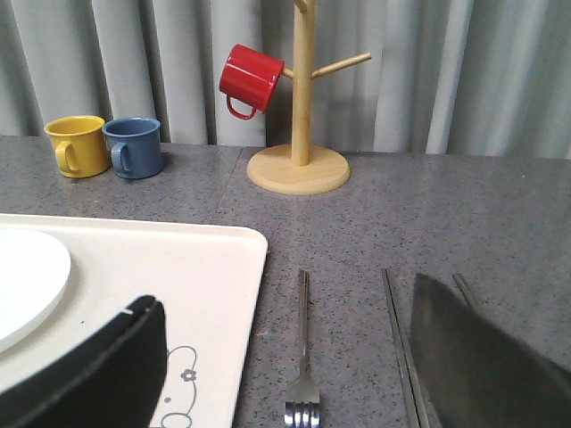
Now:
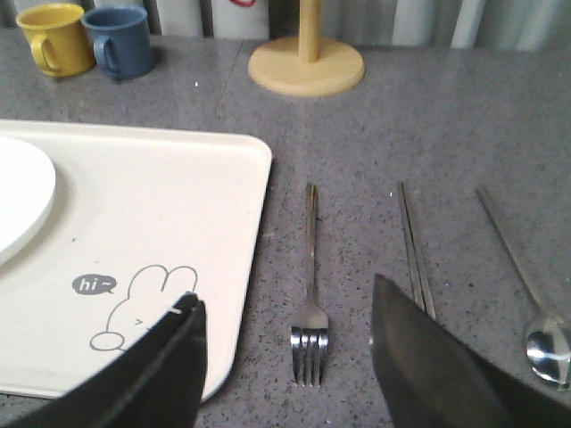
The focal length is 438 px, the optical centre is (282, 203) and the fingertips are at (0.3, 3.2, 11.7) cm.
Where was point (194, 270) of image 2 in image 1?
[194, 350]
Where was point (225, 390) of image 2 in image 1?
out of view
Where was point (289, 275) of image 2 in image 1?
[283, 354]
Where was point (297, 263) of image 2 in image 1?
[290, 343]
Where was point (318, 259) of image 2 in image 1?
[310, 339]
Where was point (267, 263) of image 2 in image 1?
[262, 343]
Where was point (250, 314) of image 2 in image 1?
[246, 391]
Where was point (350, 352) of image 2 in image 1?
[341, 426]
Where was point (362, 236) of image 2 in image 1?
[351, 318]
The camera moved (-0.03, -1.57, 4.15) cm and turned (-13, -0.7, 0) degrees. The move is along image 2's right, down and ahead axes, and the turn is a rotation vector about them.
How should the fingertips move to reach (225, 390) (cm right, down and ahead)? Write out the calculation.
In image 1: out of view, so can't triangulate
Estimated depth ~ 26.8 cm
Right of the camera = (x - centre x) * depth / focal length = (225 - 282) * 26.8 / 438 = -3.5 cm
Down from the camera = (y - centre y) * depth / focal length = (390 - 203) * 26.8 / 438 = 11.4 cm
From the fingertips = (right, down, depth) - fingertips = (-3.5, 11.4, 26.8) - (0.3, 3.2, 11.7) = (-3.8, 8.2, 15.1) cm
Would the fingertips close on that exact spot? no
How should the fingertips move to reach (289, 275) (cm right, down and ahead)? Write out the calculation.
In image 1: (283, 354)
Lens distortion: small
Without the rotation = (283, 354) rotated by (13, 0.7, 0) degrees = (288, 249)
Shift in y = 249 - 275 = -26 px
Pixels from centre = 249 - 203 = 46 px
Depth = (focal length * move down - pixels from centre * move ahead) / shift = (438 * (-1.57) - 46 * 4.15) / (-26) = (-687.66 - 190.9) / (-26) = -878.56 / (-26) = 33.8 cm
Right of the camera = (x - centre x) * depth / focal length = (289 - 282) * 33.8 / 438 = 0.5 cm
Down from the camera = (y - centre y) * depth / focal length = (275 - 203) * 33.8 / 438 = 5.6 cm
From the fingertips = (right, down, depth) - fingertips = (0.5, 5.6, 33.8) - (0.3, 3.2, 11.7) = (0.2, 2.4, 22.1) cm
Would the fingertips close on that exact spot? no
